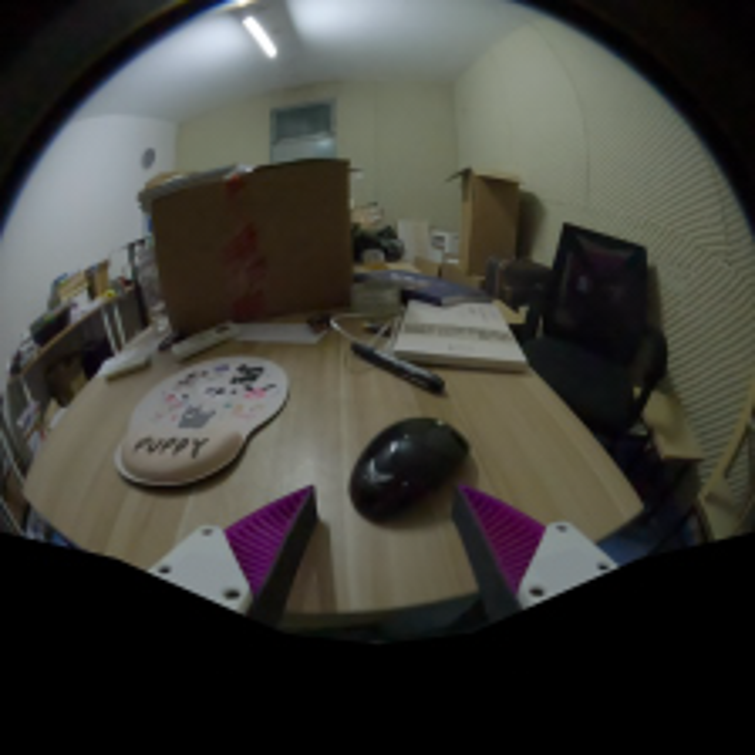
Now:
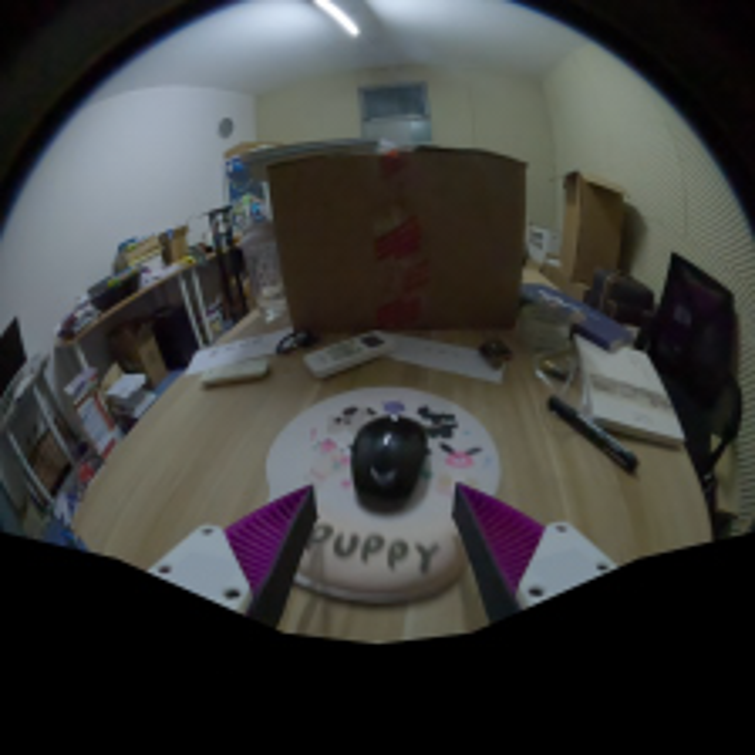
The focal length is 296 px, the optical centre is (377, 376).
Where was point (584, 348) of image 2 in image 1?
[414, 308]
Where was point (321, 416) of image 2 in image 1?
[172, 381]
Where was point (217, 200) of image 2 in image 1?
[137, 232]
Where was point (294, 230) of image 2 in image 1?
[167, 249]
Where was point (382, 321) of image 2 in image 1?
[236, 315]
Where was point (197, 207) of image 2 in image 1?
[118, 240]
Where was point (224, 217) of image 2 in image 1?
[140, 249]
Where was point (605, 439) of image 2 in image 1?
[401, 367]
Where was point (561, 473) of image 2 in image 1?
[346, 396]
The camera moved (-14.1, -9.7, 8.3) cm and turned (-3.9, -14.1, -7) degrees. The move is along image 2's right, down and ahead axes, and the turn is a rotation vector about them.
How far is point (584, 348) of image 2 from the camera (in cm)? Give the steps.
In image 1: (414, 308)
Lens distortion: too large to triangulate
Depth by eye ≈ 41.0 cm
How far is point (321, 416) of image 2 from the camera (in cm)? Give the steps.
In image 1: (172, 381)
Lens distortion: too large to triangulate
Depth by eye ≈ 34.6 cm
